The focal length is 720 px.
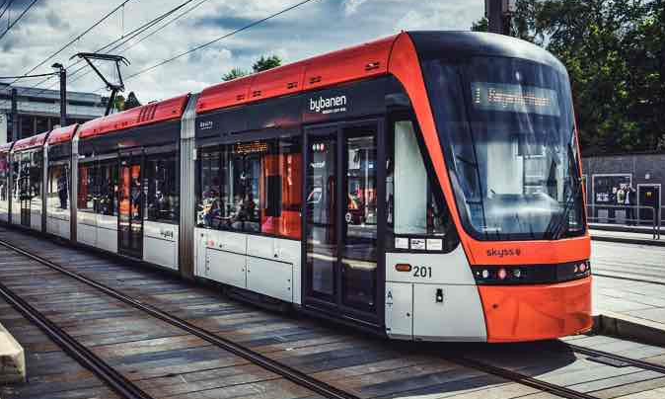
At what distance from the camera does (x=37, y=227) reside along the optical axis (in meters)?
22.1

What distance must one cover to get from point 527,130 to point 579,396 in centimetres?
260

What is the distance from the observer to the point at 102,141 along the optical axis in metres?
16.5

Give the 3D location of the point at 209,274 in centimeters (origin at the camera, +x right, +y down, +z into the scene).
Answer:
(-193, 117, 1132)

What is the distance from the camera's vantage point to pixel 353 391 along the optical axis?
6.22 meters

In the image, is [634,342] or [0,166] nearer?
[634,342]

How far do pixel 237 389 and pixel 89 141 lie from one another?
41.5ft

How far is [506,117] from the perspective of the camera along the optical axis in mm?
7144

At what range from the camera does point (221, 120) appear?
11003mm

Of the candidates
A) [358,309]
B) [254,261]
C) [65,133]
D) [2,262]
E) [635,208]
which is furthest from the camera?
[635,208]

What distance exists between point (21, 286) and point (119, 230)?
3.25 metres

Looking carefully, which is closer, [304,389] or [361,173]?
[304,389]

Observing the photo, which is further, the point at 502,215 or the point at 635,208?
the point at 635,208

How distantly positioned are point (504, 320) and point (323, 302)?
2278 mm

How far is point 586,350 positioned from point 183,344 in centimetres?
434

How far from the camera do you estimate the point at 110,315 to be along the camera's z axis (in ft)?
31.6

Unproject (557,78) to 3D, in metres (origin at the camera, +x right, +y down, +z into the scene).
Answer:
(2.36, -1.27, 7.60)

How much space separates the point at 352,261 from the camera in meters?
7.79

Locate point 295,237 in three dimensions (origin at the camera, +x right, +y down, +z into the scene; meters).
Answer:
(-0.46, 0.47, 8.89)

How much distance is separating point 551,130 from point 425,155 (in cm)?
136

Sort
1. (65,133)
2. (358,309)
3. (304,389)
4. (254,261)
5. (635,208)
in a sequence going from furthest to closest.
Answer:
1. (635,208)
2. (65,133)
3. (254,261)
4. (358,309)
5. (304,389)

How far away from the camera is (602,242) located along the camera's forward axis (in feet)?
71.4

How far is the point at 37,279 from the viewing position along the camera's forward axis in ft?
43.1
